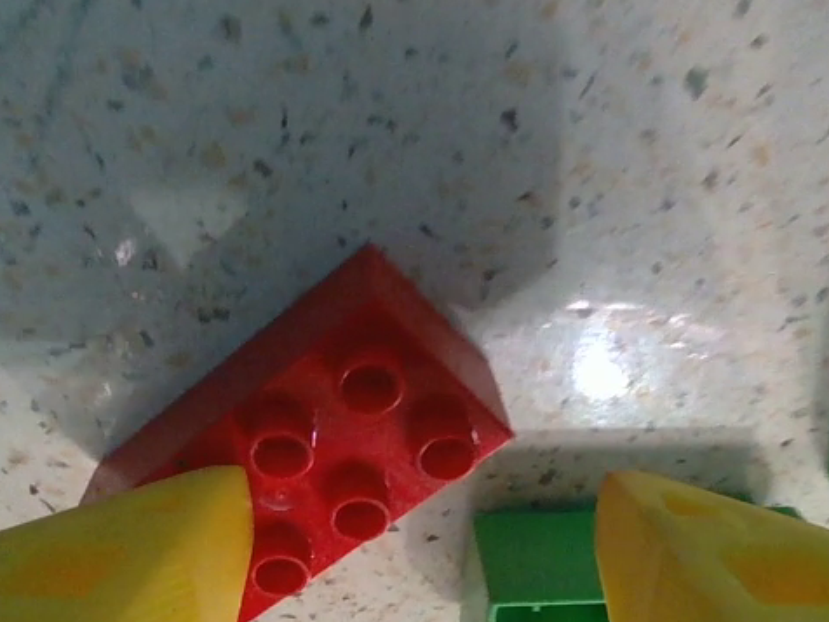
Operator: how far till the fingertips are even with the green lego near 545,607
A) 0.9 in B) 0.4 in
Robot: B
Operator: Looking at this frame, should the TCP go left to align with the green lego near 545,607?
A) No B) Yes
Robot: A
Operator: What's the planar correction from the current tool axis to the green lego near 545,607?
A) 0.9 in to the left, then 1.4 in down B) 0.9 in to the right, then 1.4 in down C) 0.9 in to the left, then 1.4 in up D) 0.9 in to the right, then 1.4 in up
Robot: B
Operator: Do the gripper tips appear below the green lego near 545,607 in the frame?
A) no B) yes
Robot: A
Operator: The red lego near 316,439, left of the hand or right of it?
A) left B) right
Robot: A
